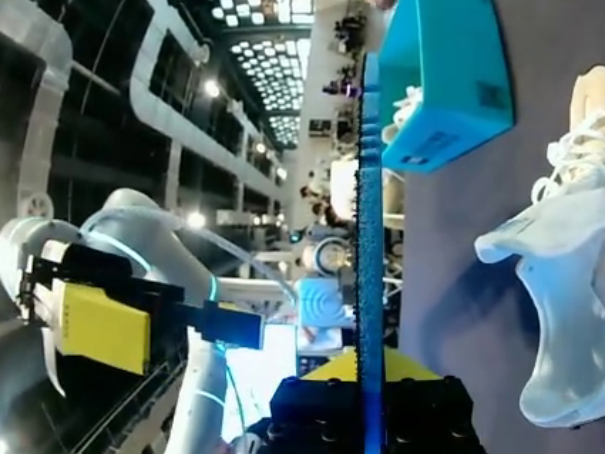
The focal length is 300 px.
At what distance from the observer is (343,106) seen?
278.68 inches

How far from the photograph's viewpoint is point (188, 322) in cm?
19.1

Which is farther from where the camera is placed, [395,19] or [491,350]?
[395,19]

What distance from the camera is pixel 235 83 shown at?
7.69 metres

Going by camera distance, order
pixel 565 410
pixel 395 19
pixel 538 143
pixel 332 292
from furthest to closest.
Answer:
pixel 332 292
pixel 395 19
pixel 538 143
pixel 565 410

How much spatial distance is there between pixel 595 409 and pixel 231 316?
0.24 metres

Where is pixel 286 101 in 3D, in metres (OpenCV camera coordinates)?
(-0.560, -3.427, 7.785)

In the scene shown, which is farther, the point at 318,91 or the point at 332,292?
the point at 318,91

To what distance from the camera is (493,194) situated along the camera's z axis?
38.3cm

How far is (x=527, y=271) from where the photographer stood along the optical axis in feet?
0.54

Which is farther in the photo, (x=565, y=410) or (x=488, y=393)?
(x=488, y=393)

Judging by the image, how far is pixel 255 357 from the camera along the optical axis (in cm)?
187.2

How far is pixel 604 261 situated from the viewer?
3.74 inches

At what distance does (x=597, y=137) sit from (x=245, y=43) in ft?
27.42

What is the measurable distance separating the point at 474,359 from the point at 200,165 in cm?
760.6

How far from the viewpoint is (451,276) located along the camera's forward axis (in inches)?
20.71

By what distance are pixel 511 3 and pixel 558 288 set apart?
0.43 metres

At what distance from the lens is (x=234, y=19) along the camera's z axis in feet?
19.88

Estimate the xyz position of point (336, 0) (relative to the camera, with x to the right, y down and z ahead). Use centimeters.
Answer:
(42.2, -512.9, 536.8)

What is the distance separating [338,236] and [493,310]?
3.08m

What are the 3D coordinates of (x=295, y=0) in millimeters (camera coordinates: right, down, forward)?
(-500, -5038, 5349)

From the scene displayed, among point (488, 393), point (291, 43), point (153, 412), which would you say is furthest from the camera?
point (291, 43)

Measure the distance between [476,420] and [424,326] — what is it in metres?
0.31
